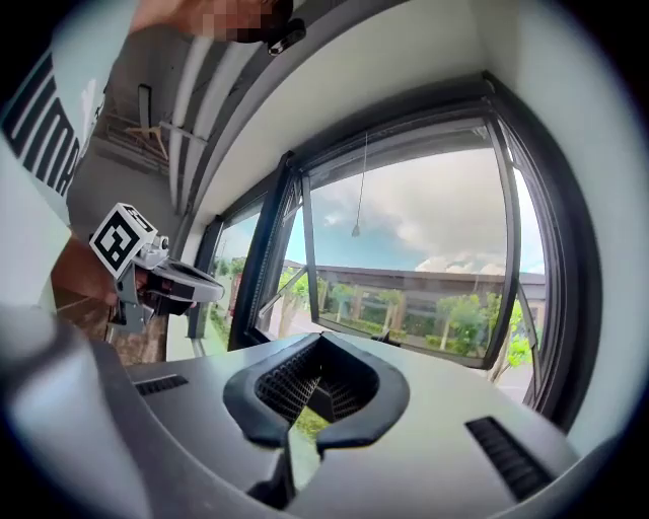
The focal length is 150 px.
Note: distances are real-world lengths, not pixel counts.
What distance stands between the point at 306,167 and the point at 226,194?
1.01 m

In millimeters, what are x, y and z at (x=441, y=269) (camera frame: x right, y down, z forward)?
(372, 35, 411)

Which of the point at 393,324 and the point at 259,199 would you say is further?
the point at 259,199

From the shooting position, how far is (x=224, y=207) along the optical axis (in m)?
1.53

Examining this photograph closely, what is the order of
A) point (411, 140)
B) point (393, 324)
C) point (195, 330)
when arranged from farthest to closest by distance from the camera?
1. point (195, 330)
2. point (393, 324)
3. point (411, 140)

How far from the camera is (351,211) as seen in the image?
1.963 feet

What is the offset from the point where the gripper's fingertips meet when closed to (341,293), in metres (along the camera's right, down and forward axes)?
(0.091, 0.112, 0.588)

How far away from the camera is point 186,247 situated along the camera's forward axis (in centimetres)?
214.1

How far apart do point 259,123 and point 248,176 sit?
489mm

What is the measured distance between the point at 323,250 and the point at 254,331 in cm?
45.6

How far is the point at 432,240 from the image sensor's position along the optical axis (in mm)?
420

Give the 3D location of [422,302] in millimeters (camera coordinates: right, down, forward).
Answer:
(342, 154, 463)

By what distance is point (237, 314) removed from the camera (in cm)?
55.3

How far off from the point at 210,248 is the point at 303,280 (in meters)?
1.73

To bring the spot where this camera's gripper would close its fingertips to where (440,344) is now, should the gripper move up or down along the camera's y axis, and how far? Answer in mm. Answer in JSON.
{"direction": "down", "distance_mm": 250}

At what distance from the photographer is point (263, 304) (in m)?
0.59

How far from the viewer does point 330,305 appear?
742mm

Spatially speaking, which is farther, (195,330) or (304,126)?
(195,330)

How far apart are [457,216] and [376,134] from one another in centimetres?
36.6

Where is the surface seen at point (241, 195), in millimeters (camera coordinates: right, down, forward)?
(-729, -564, 1229)

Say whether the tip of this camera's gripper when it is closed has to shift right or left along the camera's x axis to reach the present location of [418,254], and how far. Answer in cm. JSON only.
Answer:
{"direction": "right", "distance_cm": 32.0}

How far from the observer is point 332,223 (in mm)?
667

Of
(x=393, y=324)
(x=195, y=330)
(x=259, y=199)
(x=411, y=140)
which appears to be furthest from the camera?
(x=195, y=330)

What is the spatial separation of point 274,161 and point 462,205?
36.24 inches

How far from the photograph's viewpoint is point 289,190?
66.5 centimetres

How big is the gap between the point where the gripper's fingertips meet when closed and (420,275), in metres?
0.48
